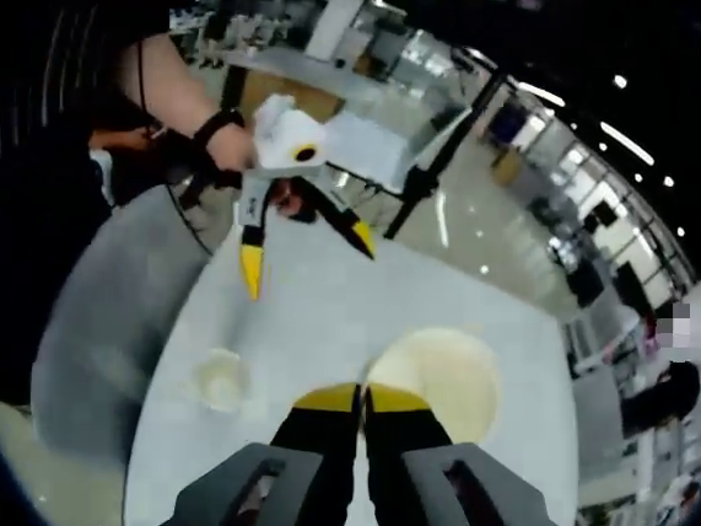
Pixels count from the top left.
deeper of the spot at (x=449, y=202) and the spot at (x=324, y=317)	the spot at (x=449, y=202)
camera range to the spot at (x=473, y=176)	167.1 inches
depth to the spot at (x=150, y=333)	12.8 inches
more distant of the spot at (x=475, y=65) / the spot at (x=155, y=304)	the spot at (x=475, y=65)
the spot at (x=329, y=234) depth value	24.0 inches
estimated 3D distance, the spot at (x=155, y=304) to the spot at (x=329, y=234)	16.0 inches
